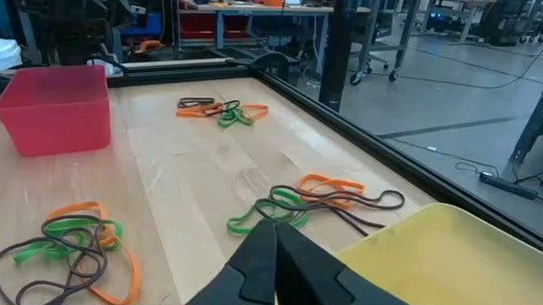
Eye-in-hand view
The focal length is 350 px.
Wrist camera up/down from the tool axis toward the shallow yellow plastic basket at (438, 258):
down
the shallow yellow plastic basket at (438, 258) depth along approach from fingertips:
13.7 cm
remaining end effector advance to the red basket at (54, 121):
31.5 cm
